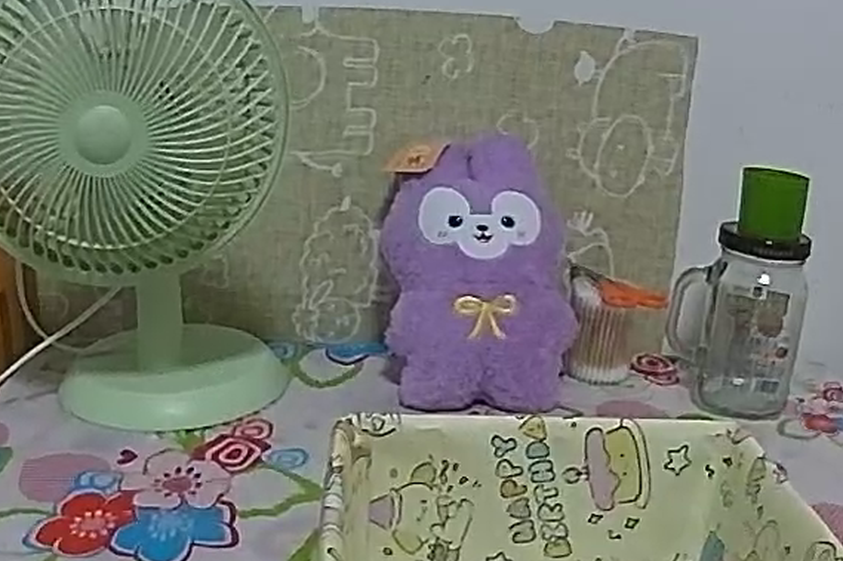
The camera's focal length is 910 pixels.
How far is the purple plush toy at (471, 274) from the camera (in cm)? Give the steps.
Physical size ≈ 13.9 cm
Opposite edges: (387, 281), (569, 268)
Size in pixels = √((569 - 387)² + (281 - 268)²) = 182 px
Depth = focal length × physical size / size in pixels = 910 × 13.9 / 182 = 69.5 cm
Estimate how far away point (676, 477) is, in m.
0.431
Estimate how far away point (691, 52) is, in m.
0.712
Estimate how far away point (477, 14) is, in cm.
69.8
